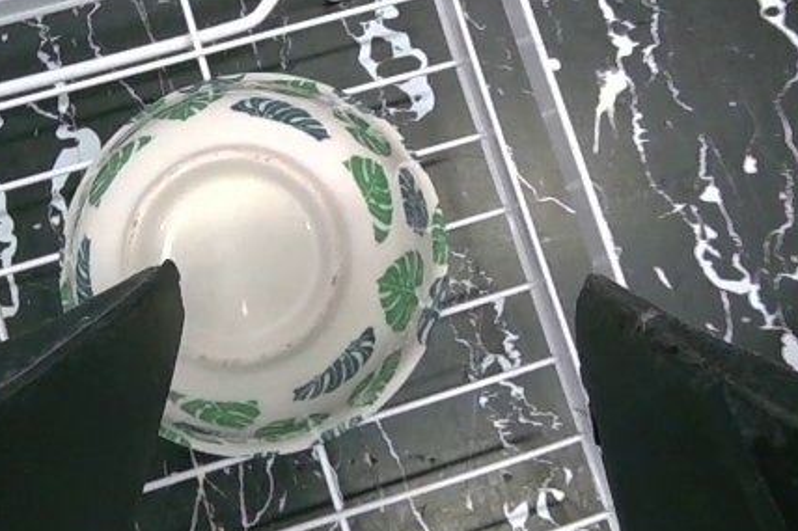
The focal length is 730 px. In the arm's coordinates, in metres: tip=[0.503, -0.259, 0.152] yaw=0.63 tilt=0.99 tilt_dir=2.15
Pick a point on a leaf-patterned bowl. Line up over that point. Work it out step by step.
Leaf-patterned bowl: at (295, 215)
Spot straight below the gripper: (364, 287)
Offset right in the image ~ -0.018 m
Offset up in the image ~ 0.018 m
Image right, in the arm's axes = (cos(yaw), sin(yaw)) = (cos(0.63), sin(0.63)) = (0.808, 0.589)
Image up, in the arm's axes = (-sin(yaw), cos(yaw)) = (-0.589, 0.808)
Move = offset right * image right + offset up * image up = -0.018 * (0.808, 0.589) + 0.018 * (-0.589, 0.808) = (-0.025, 0.004) m
New position = tip + move = (0.503, -0.259) + (-0.025, 0.004) = (0.478, -0.255) m
Distance to move = sqrt((-0.025)**2 + 0.004**2) = 0.025 m
Lined up before moving (within 0.02 m)? 0.025 >= 0.02, so no
